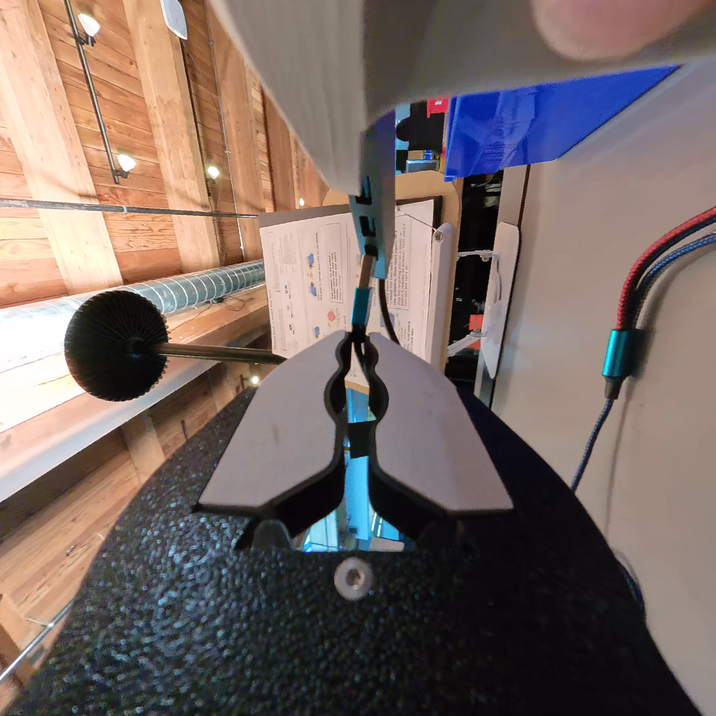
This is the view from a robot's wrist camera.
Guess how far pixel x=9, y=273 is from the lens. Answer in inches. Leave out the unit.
79.9
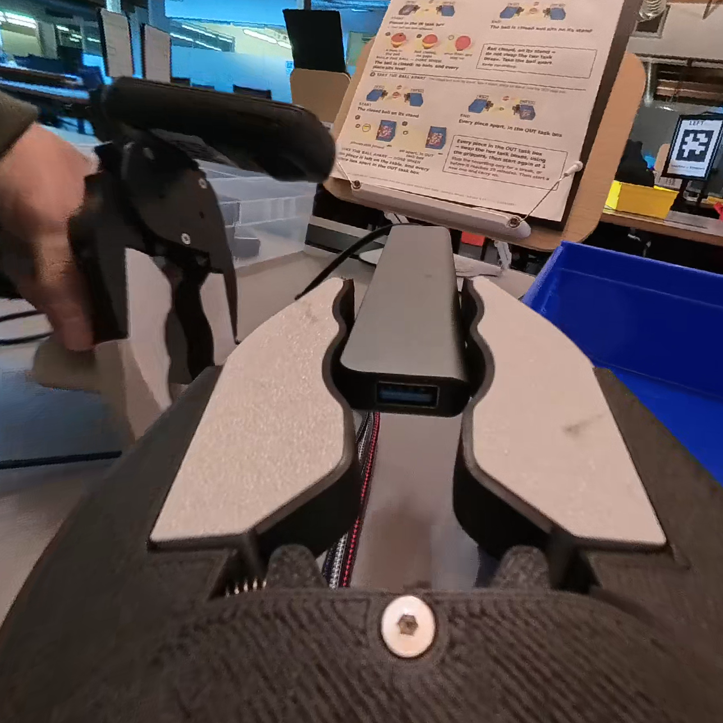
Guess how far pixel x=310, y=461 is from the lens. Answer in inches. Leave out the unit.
3.0
